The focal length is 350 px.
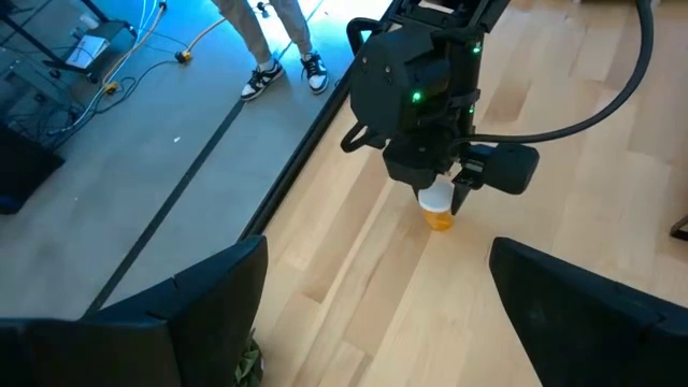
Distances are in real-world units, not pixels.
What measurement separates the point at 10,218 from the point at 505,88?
9.613ft

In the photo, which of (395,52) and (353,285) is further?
(353,285)

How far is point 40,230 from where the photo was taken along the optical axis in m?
2.063

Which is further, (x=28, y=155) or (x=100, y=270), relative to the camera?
(x=28, y=155)

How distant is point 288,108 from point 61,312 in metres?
1.556

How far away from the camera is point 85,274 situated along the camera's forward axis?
1795mm

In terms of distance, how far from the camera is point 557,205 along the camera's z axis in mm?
443

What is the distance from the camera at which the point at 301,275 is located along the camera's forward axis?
0.498 meters

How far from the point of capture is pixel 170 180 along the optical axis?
1.944m

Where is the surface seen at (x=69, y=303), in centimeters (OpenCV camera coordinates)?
(-140.1, 53.9, 173.5)

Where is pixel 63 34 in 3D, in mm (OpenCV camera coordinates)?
(-2352, -1346, 2861)

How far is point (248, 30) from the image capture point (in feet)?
5.951

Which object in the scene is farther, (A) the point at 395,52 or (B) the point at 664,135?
(B) the point at 664,135

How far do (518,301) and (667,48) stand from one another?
0.642 meters

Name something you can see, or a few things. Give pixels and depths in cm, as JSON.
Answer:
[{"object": "white cap", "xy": [436, 206], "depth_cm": 41.7}]

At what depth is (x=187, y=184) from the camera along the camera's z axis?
1.896 m

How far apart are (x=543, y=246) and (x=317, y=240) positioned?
0.300 m

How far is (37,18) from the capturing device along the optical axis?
2.789 m
